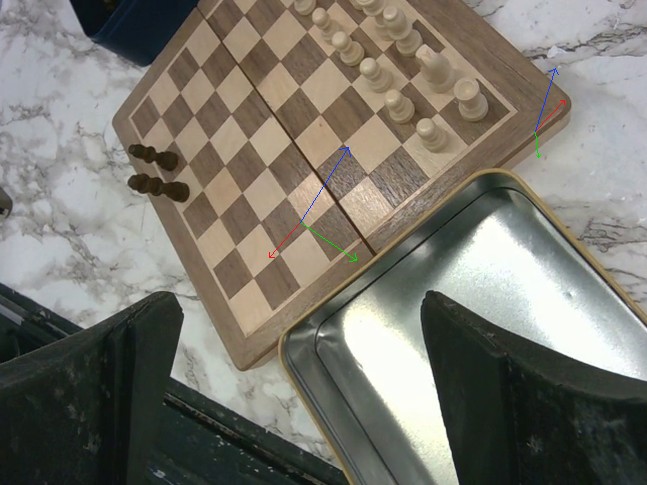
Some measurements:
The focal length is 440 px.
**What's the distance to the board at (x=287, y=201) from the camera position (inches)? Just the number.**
12.9

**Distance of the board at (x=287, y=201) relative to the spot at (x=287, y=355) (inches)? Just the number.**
4.4

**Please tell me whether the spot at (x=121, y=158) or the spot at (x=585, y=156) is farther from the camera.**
spot at (x=121, y=158)

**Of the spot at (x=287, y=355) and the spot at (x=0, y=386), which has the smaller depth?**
spot at (x=0, y=386)

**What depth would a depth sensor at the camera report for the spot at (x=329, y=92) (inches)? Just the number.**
12.5

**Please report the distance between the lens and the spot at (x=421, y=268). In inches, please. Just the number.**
11.7

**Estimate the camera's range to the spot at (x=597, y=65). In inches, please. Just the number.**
10.4

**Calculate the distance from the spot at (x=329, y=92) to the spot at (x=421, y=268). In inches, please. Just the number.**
5.6

